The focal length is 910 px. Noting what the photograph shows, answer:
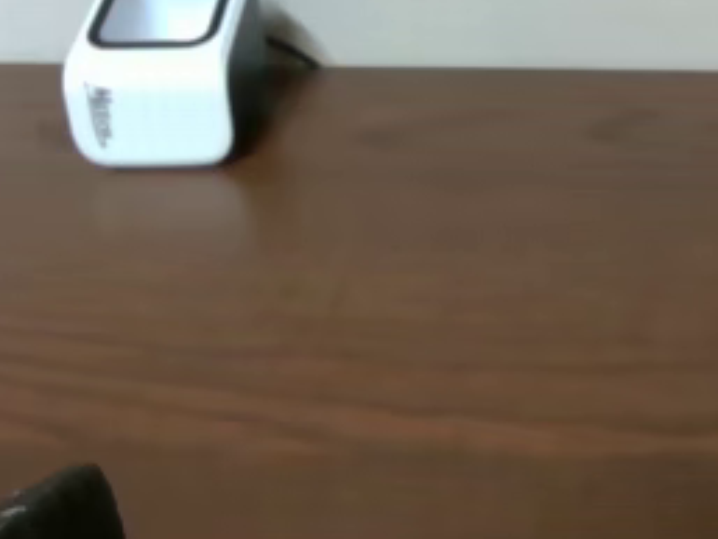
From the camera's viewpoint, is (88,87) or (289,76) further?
(289,76)

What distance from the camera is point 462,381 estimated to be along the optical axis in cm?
35.4

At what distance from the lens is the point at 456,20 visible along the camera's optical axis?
58.7 cm

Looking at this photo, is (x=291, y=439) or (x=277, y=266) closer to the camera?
(x=291, y=439)

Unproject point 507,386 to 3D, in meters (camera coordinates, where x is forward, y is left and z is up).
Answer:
(0.348, -0.057, -0.045)

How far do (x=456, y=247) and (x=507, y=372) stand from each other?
0.092 meters

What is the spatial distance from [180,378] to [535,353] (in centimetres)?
14.0

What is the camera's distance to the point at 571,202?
0.449m

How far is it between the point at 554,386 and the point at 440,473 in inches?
2.27

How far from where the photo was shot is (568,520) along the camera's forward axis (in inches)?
11.50

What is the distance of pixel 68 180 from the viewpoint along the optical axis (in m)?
0.531

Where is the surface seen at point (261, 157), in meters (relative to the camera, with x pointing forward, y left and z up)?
(0.528, 0.052, 0.063)

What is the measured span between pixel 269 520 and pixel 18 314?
0.177 metres

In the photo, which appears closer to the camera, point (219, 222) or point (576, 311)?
point (576, 311)

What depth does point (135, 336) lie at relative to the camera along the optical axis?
0.409 meters

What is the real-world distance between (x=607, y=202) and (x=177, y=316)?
20.8 cm

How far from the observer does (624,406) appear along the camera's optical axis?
1.079 ft

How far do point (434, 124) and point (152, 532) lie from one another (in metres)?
0.298

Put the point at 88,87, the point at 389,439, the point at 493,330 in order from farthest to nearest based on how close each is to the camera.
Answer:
the point at 88,87, the point at 493,330, the point at 389,439

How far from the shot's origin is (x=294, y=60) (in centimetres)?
63.4

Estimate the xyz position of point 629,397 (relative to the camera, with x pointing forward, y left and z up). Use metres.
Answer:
(0.331, -0.101, -0.049)

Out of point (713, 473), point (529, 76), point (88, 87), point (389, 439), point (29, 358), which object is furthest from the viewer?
point (529, 76)

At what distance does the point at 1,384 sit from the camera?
1.299 ft
